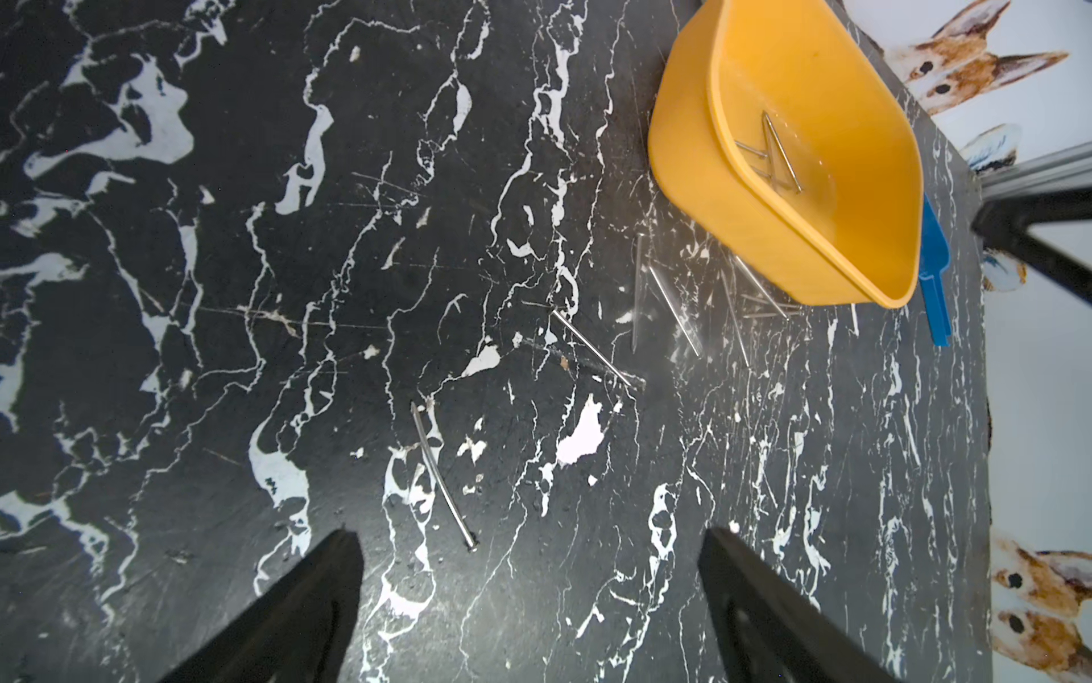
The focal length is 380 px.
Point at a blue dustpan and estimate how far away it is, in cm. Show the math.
Pixel: (934, 245)
Edges: (932, 210), (937, 345)
Size in pixels = √((937 - 932)² + (345 - 210)²) = 135 px
Physical size ≈ 14.9 cm
Depth = focal length × physical size / size in pixels = 380 × 14.9 / 135 = 41.9 cm
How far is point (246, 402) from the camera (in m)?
0.153
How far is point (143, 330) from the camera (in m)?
0.141
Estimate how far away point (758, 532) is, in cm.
28.3
